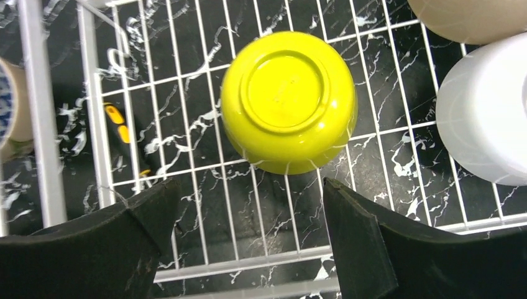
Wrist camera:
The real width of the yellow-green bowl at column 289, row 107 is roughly 9.2 centimeters.
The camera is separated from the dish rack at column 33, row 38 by 18.8 centimeters.
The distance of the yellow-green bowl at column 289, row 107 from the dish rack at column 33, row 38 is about 18.6 centimeters.
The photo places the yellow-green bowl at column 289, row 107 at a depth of 17.8 centimeters.
